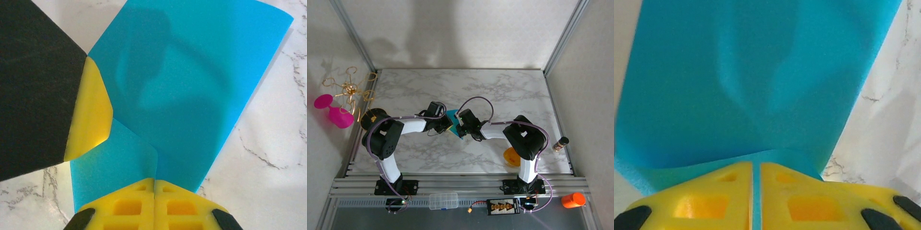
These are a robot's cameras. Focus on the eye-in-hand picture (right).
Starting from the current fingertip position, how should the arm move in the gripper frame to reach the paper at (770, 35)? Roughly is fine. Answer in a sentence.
Relative to the gripper's fingertips, the paper at (770, 35) is positioned 0cm right, 4cm up and 1cm forward.
